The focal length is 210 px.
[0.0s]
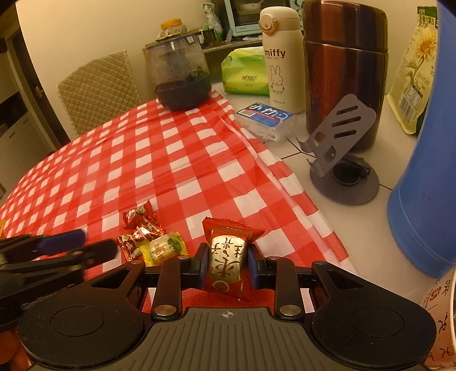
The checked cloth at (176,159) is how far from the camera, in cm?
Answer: 29.9 centimeters
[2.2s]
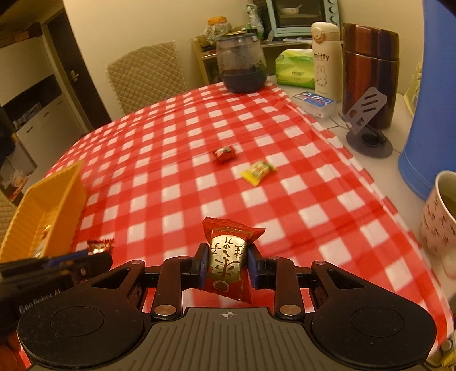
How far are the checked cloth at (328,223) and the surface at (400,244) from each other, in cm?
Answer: 9.5 centimeters
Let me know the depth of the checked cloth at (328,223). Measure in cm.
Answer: 22.3 centimeters
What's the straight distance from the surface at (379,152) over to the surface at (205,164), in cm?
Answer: 29.3 centimeters
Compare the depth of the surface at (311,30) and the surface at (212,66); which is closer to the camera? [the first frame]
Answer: The surface at (311,30)
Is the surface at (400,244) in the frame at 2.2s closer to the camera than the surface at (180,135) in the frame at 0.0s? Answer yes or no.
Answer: Yes
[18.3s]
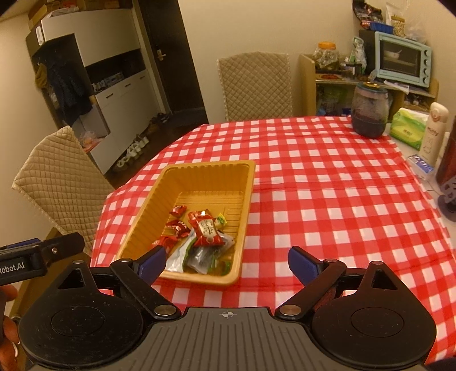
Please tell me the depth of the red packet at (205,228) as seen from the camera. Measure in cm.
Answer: 35.1 centimeters
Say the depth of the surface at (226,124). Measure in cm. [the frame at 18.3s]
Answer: 76.4 centimeters
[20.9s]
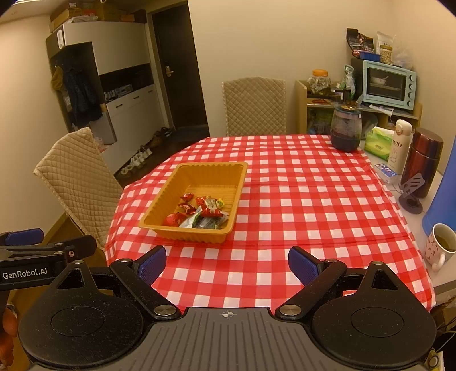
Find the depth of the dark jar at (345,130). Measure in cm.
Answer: 67.6 centimeters
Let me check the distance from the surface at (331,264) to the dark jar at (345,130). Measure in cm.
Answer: 76.2 centimeters
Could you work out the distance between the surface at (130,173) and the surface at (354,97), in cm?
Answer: 246.6 centimeters
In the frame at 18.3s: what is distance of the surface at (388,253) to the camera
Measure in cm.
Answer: 29.1 centimeters
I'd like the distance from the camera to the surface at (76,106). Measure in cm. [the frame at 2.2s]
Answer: 239.3 centimeters
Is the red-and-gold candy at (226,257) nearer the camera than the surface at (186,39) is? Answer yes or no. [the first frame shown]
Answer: Yes
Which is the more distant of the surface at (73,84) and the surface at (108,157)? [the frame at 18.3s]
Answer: The surface at (108,157)
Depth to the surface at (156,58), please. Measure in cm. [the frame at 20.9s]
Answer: 274.6 centimeters
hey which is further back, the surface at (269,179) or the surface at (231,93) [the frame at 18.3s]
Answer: The surface at (231,93)
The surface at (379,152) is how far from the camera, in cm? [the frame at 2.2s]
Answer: 27.8 centimeters
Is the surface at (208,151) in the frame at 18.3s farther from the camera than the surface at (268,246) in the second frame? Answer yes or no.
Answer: Yes
